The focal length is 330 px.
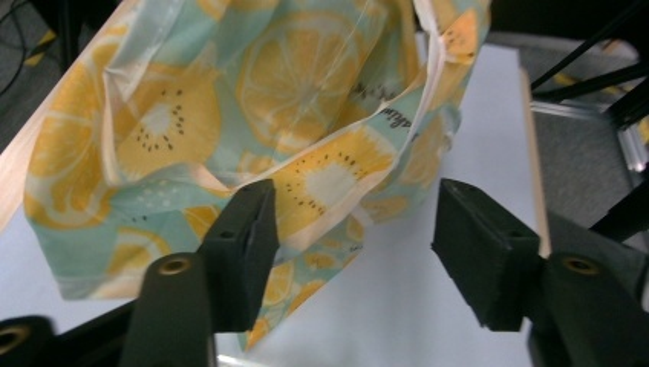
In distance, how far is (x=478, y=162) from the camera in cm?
37.0

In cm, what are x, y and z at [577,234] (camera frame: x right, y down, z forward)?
(35.3, 7.1, 46.0)

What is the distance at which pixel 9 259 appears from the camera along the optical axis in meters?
0.291

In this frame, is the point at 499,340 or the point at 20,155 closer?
the point at 499,340

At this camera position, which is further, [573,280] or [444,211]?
[444,211]

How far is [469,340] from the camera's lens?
28.4 cm

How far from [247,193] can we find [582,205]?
1.430 m

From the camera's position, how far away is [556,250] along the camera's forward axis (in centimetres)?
44.1

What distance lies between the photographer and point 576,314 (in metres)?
0.054

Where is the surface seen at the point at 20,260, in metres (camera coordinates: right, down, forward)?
(-0.269, 0.068, 0.291)

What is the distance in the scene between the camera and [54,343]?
0.186 feet

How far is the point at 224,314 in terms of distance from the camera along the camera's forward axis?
2.90 inches

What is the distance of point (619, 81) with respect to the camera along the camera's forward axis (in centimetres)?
125.0

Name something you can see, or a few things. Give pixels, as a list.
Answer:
- bag (231,100)

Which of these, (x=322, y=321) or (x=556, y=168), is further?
(x=556, y=168)

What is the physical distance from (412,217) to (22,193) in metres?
0.387

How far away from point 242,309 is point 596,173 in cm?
156.0

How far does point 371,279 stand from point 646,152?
1517 millimetres
